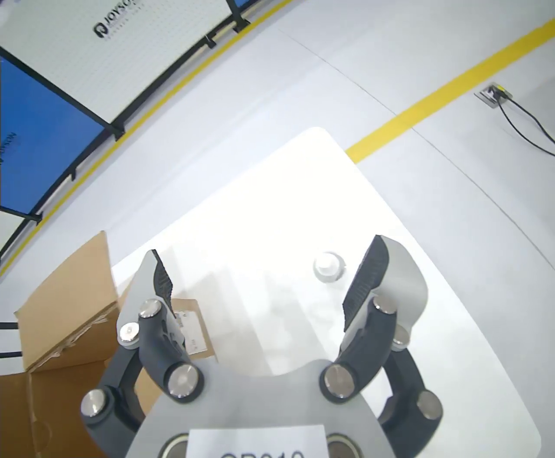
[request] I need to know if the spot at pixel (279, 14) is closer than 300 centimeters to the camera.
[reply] Yes
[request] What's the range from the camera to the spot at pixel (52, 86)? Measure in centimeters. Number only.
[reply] 143.2
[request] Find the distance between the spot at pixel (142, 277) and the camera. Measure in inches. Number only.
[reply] 3.7
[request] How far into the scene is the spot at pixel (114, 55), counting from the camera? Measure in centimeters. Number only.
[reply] 148.4
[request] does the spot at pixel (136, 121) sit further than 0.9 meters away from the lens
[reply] Yes
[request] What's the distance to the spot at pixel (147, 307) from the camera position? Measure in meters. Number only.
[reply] 0.078
